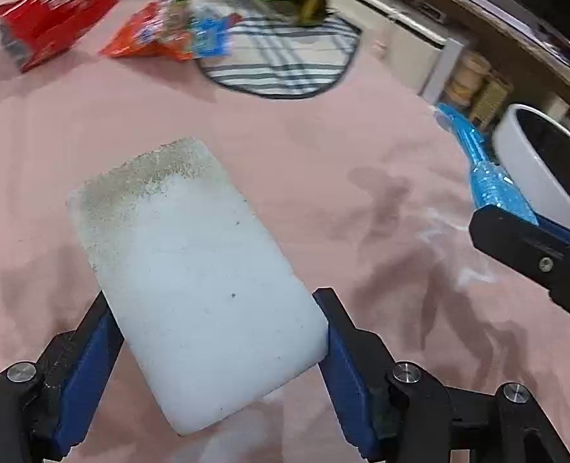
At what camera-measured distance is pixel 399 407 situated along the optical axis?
2.98 inches

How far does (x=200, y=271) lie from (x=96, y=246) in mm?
29

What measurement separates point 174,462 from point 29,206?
0.407ft

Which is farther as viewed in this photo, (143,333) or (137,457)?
(137,457)

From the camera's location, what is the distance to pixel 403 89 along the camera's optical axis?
0.305m

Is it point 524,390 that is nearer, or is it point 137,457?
point 524,390

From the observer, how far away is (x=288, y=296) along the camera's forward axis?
10.2cm

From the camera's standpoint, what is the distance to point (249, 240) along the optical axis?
0.347ft

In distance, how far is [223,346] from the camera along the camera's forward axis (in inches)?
3.65

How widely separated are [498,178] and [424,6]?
1.159 meters

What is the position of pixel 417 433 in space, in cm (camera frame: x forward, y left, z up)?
(6.5, -2.6, -3.8)

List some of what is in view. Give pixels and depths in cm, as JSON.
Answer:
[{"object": "white rectangular foam sponge", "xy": [197, 281], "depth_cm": 9.8}]

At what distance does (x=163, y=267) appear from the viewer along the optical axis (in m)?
0.098

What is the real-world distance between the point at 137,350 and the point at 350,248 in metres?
0.124

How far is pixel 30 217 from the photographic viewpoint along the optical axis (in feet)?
0.485

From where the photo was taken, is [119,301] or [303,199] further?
[303,199]

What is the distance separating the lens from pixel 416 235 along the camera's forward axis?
21.1cm

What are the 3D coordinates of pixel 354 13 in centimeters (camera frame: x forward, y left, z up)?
(106.7, -23.5, 64.9)
